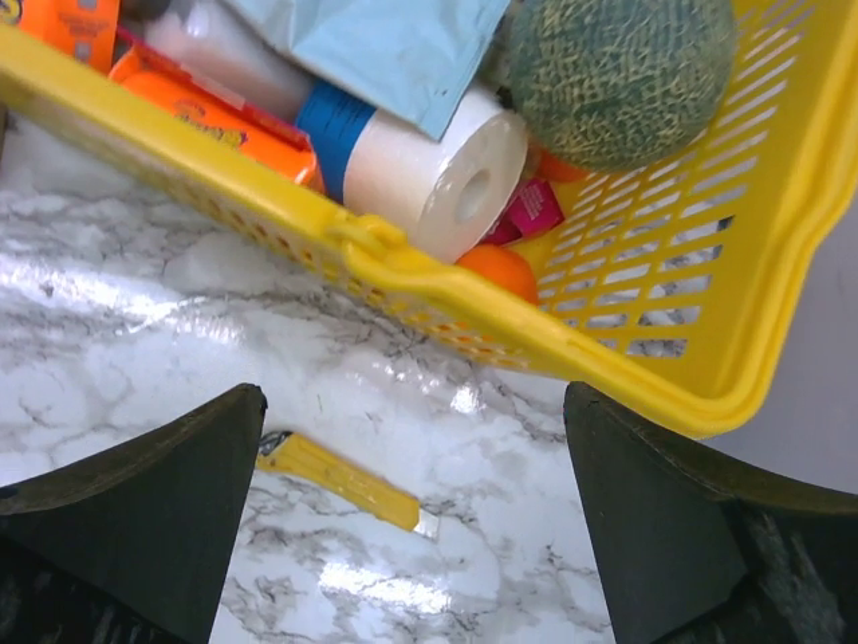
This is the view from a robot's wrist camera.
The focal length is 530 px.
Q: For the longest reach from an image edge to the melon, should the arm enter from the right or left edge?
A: Left.
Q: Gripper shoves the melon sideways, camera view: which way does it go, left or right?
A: Right.
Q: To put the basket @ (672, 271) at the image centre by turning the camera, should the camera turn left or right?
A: Right.
